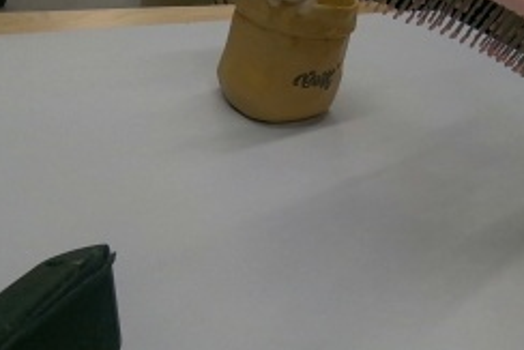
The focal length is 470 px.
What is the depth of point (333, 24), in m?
0.281
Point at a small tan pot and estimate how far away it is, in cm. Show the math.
Location: (284, 54)
Opposite edges: (229, 34), (343, 63)
Span in the image = sqrt((343 - 229)**2 + (63 - 34)**2) = 118 px
True span ~ 7.6 cm
Distance = focal length * true span / span in the image = 470 * 7.6 / 118 = 30.3 cm
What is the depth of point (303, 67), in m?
0.287
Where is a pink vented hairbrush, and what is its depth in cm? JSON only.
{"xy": [501, 11], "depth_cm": 19.1}
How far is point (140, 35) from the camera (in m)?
0.377
